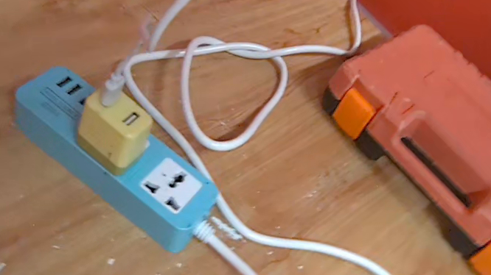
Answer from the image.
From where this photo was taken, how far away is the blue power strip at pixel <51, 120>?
0.355 m

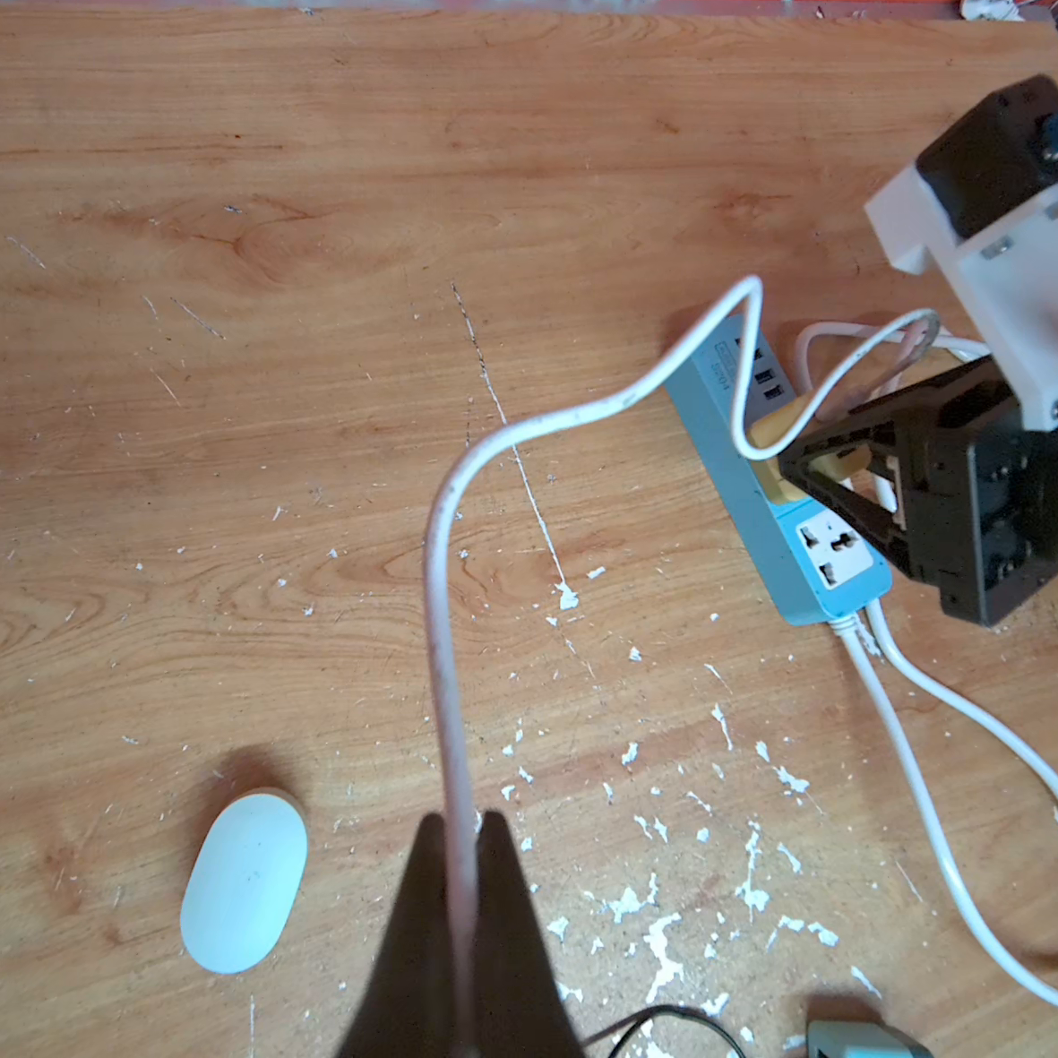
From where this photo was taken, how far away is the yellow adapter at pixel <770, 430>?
0.303 m

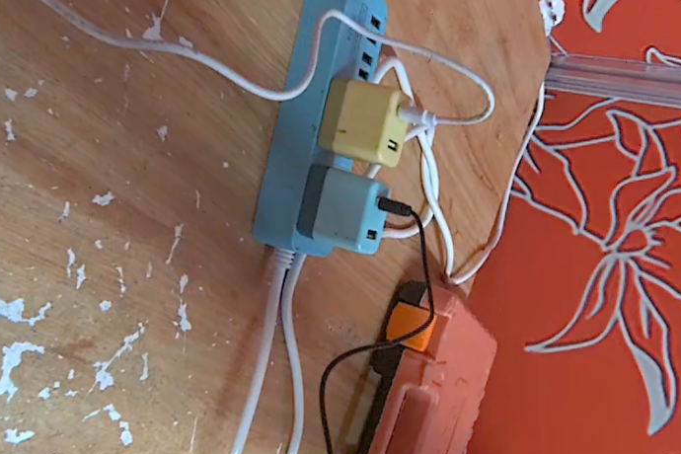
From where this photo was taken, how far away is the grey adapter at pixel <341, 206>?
0.382 m

